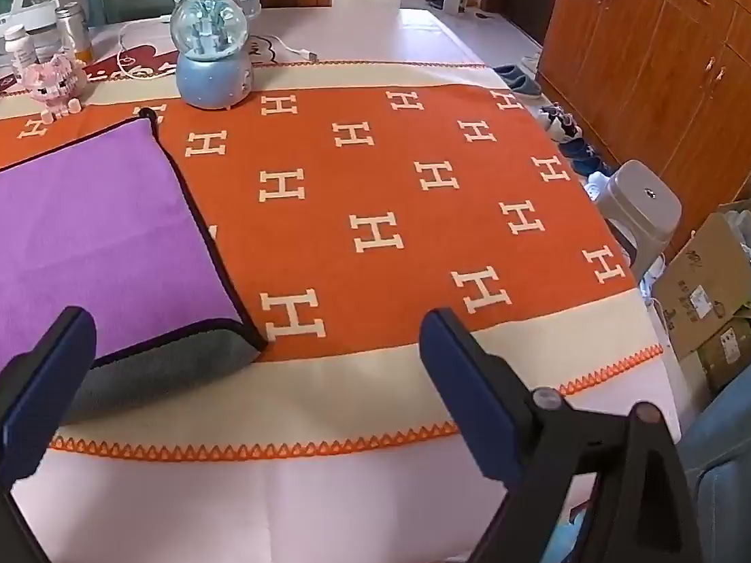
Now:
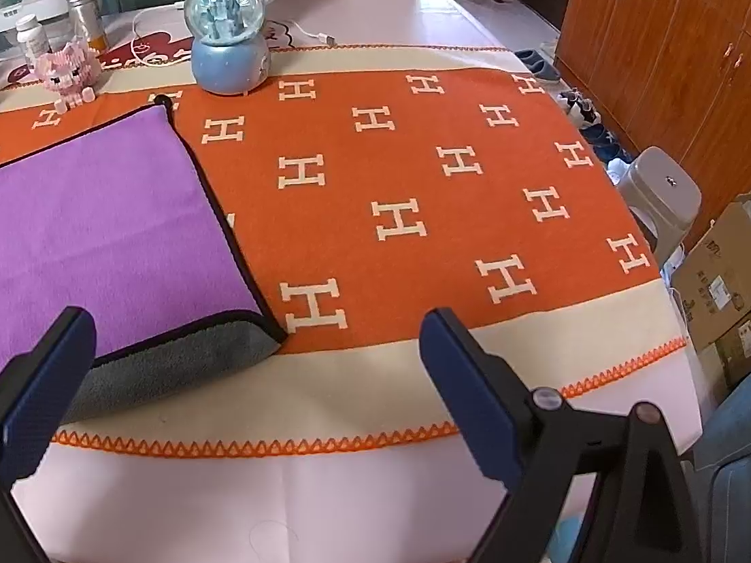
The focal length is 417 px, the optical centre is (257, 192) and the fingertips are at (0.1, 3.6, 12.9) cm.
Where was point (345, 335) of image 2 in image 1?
[323, 344]
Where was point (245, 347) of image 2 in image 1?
[226, 354]
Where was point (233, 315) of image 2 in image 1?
[215, 324]
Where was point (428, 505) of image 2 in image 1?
[408, 508]
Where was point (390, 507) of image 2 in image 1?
[373, 510]
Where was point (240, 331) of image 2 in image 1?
[221, 339]
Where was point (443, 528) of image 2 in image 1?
[428, 530]
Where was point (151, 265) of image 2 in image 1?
[132, 274]
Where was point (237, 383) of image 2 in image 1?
[218, 390]
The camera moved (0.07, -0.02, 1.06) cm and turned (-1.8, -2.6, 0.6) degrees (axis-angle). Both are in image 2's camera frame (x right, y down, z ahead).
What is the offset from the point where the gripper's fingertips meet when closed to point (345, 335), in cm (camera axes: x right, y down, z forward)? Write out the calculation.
In image 1: (323, 344)
Lens distortion: small
Without the rotation = (323, 344) rotated by (1.8, 2.6, -0.6) degrees = (343, 330)
Shift in y = 330 − 335 = -5 px, too small to triangulate
Depth by eye ≈ 30.0 cm
Right of the camera ≈ 6.7 cm
Down from the camera ≈ 10.9 cm
From the fingertips = (right, down, depth) − fingertips = (6.7, 10.9, 30.0) − (0.1, 3.6, 12.9) = (6.6, 7.3, 17.1) cm
Between the fingers? no
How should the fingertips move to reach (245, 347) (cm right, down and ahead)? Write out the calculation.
In image 1: (226, 354)
Lens distortion: small
Without the rotation = (226, 354) rotated by (1.8, 2.6, -0.6) degrees = (247, 339)
Shift in y = 339 − 347 = -8 px, too small to triangulate
Depth by eye ≈ 28.3 cm
Right of the camera ≈ -0.8 cm
Down from the camera ≈ 11.0 cm
From the fingertips = (right, down, depth) − fingertips = (-0.8, 11.0, 28.3) − (0.1, 3.6, 12.9) = (-0.9, 7.4, 15.4) cm
Between the fingers? no
